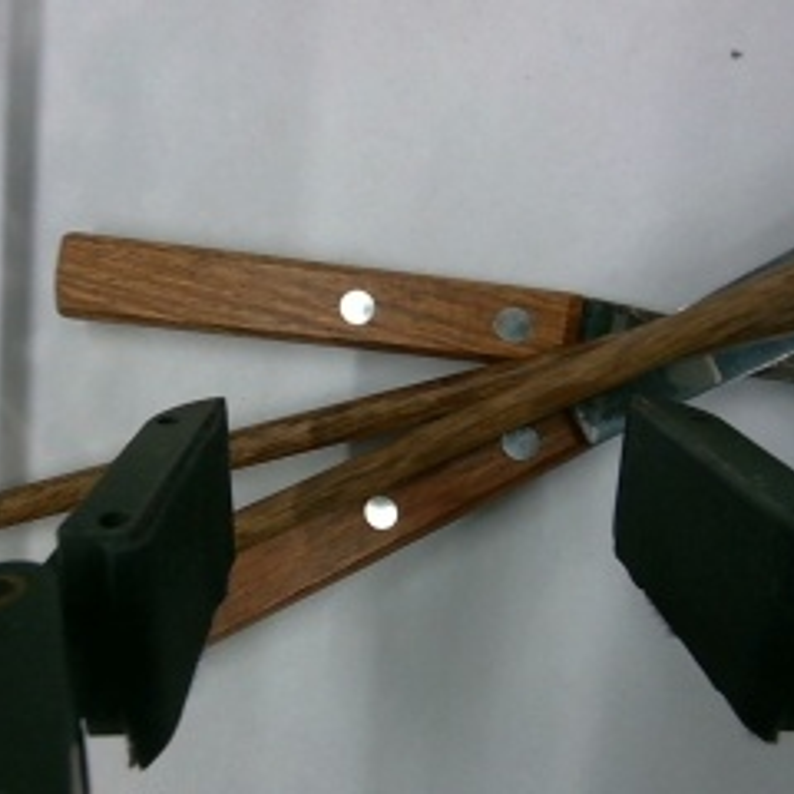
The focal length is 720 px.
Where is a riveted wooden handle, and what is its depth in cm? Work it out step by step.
Pixel: (143, 282)
Endpoints: (57, 273), (577, 330)
Apparent span = √((577 − 57)² + (330 − 273)²) = 523 px
True span ≈ 9.7 cm
Depth = focal length × true span / apparent span = 720 × 9.7 / 523 = 13.4 cm
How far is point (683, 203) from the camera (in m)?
0.12
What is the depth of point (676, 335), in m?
0.10
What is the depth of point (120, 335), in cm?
14.7
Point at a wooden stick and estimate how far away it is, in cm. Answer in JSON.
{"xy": [607, 362], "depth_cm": 10.4}
